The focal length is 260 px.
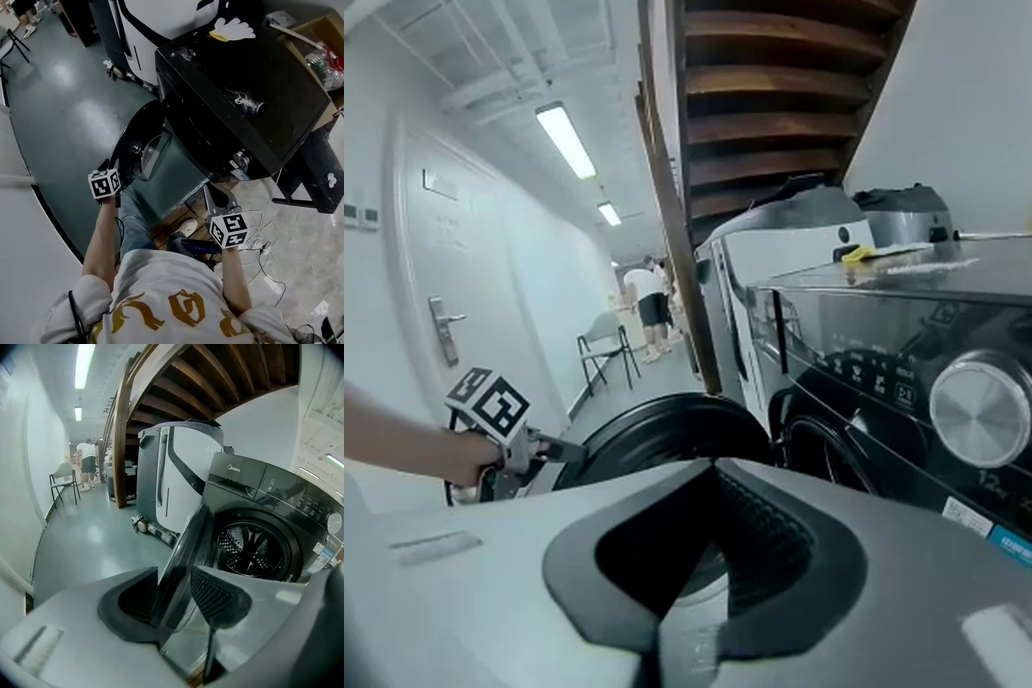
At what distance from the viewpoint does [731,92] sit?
946 mm

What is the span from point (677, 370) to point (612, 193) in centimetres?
286.0

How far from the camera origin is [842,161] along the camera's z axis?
1419mm

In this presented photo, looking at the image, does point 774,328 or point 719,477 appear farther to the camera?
point 774,328

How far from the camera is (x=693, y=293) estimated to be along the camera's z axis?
182.7 centimetres

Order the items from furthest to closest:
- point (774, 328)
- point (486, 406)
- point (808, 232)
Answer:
point (808, 232) → point (774, 328) → point (486, 406)

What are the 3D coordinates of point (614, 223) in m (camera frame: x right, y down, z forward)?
(-1.259, -1.975, 4.168)

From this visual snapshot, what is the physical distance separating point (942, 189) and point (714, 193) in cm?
136.2

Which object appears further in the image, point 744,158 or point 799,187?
point 744,158

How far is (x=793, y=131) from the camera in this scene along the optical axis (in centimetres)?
119.2

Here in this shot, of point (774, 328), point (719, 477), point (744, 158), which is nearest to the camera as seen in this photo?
point (719, 477)

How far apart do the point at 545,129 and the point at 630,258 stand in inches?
111.66

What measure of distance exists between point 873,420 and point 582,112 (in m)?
2.75

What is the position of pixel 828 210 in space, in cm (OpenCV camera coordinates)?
(41.5, -40.1, 67.4)

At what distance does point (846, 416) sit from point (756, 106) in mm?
1589

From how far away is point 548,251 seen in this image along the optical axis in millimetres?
2684

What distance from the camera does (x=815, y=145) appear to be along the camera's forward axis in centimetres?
135.9

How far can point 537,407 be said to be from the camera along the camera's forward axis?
1.93 metres

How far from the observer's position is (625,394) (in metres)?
2.55

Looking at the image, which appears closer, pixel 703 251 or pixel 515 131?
pixel 703 251

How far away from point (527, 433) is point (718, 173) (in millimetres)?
1635

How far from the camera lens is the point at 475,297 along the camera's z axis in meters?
1.48

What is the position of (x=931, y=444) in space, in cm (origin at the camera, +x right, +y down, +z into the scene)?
(16.8, 7.3, 13.7)
